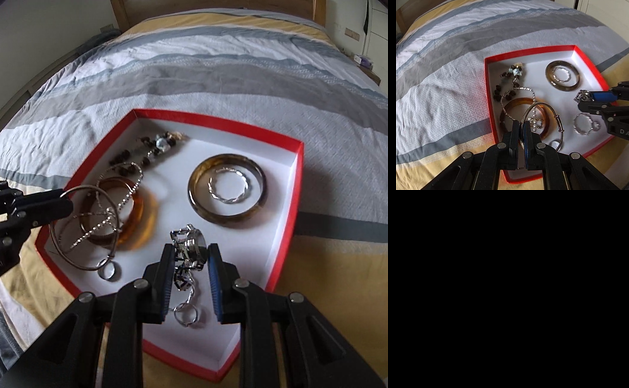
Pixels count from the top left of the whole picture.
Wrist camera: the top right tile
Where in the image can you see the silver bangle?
(556,116)

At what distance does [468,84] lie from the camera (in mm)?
207

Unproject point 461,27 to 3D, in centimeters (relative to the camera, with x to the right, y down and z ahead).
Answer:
(-22.3, -28.4, 37.3)

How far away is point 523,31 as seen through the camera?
0.297 m

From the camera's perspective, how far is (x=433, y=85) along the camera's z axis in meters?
0.215

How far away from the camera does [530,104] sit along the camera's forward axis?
180 mm

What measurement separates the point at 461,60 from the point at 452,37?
17.4cm

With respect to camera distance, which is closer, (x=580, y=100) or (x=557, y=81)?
(x=580, y=100)

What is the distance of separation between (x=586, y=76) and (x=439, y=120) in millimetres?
308

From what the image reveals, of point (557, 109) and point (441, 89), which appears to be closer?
point (557, 109)

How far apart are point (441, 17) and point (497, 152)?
3.616 feet

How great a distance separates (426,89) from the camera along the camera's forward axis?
0.211 m

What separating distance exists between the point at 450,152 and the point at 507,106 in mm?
124

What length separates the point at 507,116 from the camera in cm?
16.5

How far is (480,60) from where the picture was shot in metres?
0.238

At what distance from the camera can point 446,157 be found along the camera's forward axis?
135 millimetres

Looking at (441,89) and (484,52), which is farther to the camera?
(484,52)

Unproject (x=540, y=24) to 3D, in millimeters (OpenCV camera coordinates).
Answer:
(90, -240, 318)
